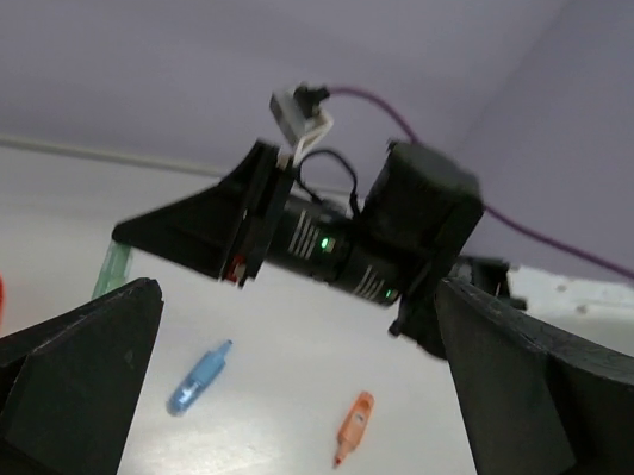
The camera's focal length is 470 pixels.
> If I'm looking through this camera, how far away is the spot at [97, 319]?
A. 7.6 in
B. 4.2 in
B
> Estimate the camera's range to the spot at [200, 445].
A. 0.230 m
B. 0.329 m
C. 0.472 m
C
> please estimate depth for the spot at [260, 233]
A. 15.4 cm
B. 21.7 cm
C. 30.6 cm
C
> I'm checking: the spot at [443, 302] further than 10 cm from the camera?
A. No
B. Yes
B
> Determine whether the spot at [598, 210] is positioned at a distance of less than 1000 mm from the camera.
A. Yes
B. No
A
